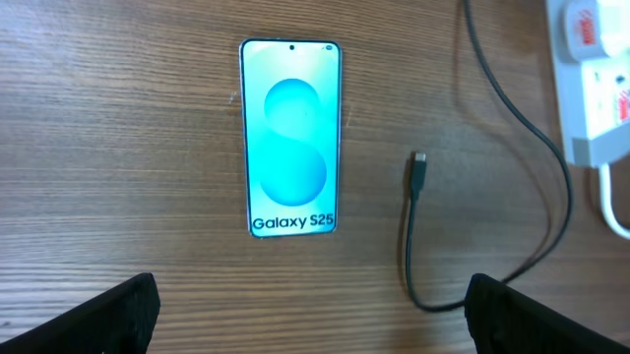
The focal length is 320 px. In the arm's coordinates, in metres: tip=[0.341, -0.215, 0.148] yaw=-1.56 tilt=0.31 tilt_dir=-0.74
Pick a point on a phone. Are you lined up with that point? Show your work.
Phone: pixel (289, 68)
Spot straight below the gripper: (270, 177)
Offset right in the picture ≈ 0.014 m
Offset up in the picture ≈ 0.078 m
Picture right, in the arm's axes = (cos(yaw), sin(yaw)) = (cos(-1.56), sin(-1.56)) = (0.011, -1.000)
Picture up, in the arm's axes = (-sin(yaw), cos(yaw)) = (1.000, 0.011)
Move = offset right × picture right + offset up × picture up = 0.014 × (0.011, -1.000) + 0.078 × (1.000, 0.011) = (0.078, -0.013) m
Target = tip + move = (0.341, -0.215) + (0.078, -0.013) = (0.419, -0.228) m
Distance to move = √(0.078² + (-0.013)²) = 0.079 m
Lined up (within 0.02 m)? 0.079 ≥ 0.02, so no
